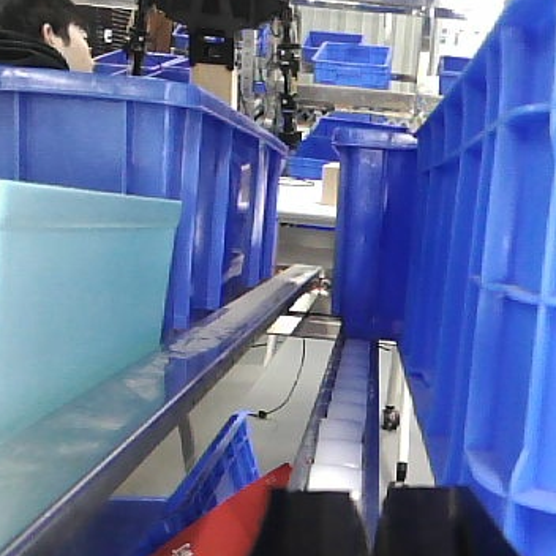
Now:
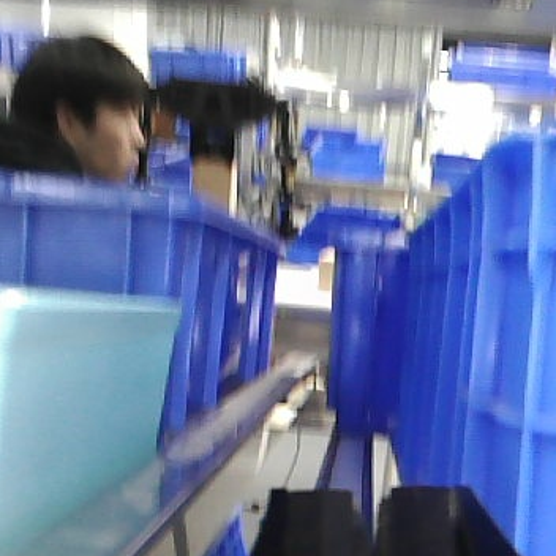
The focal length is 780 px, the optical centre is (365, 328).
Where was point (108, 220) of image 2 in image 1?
[102, 108]
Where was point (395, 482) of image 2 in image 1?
[401, 381]
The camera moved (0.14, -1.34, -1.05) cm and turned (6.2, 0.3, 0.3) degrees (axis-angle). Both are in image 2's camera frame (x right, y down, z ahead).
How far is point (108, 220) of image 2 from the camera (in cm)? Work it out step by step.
In image 1: (102, 108)
Lens distortion: small
Corrected for the turn = (102, 108) rotated by (-6.2, -0.3, -0.3) degrees = (103, 198)
Parallax in y = 198 - 220 = -22 px
Pixels from centre = 198 - 328 = -130 px
Depth = (focal length * move down - pixels from centre * move ahead) / parallax = (780 * (-1.34) - (-130) * (-1.05)) / (-22) = (-1045.2 - 136.5) / (-22) = -1181.7 / (-22) = 53.7 cm
